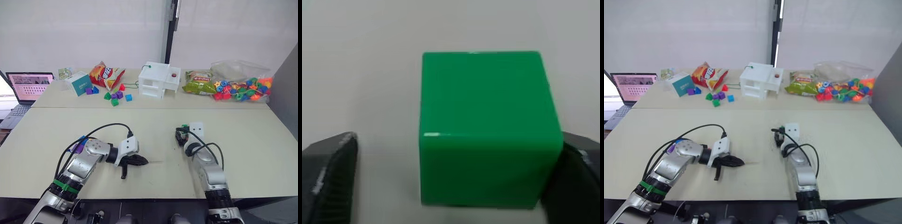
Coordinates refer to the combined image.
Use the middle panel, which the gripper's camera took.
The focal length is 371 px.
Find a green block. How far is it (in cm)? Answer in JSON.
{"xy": [487, 127], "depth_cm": 7.9}
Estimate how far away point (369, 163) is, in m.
0.105
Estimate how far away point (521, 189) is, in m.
0.089
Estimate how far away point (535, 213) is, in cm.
9.5
